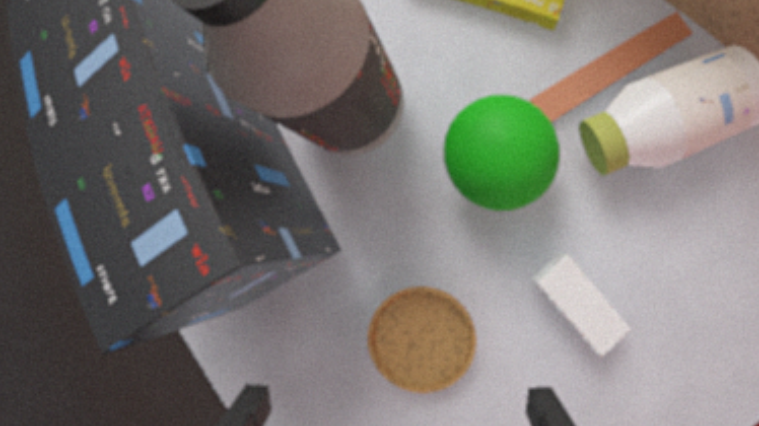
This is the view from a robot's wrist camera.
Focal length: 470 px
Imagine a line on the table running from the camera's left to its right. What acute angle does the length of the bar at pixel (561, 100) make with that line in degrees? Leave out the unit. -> 33
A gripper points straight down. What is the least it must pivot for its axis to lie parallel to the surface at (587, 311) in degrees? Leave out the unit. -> 90
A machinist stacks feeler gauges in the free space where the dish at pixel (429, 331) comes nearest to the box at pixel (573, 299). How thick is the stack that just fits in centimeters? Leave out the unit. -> 3.8
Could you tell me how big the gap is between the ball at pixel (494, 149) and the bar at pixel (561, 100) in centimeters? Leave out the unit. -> 1.3
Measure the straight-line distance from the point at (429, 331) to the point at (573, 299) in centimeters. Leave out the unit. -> 7.9
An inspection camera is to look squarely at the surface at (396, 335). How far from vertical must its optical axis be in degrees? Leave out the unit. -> 0
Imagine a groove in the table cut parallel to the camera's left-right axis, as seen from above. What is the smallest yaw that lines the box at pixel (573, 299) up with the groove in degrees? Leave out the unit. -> 47
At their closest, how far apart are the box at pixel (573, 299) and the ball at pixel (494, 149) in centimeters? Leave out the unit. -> 3.2
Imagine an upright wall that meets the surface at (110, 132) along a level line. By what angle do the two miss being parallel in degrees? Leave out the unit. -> 90
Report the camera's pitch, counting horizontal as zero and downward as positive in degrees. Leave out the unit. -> 79
